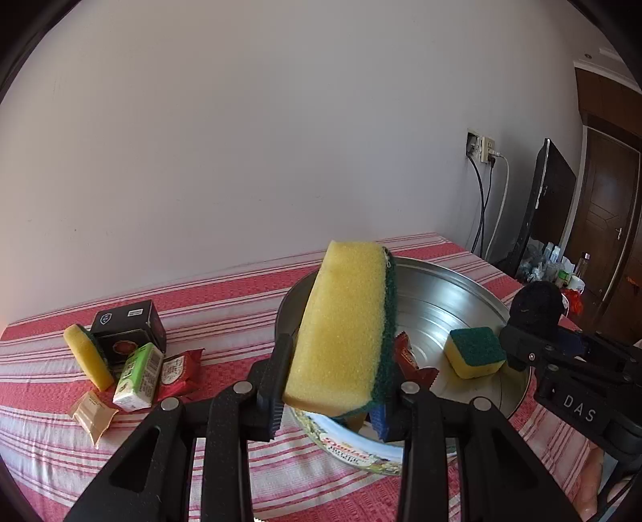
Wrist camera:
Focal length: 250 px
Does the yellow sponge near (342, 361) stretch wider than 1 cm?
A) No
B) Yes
B) Yes

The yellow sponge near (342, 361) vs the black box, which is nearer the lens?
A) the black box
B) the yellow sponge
B) the yellow sponge

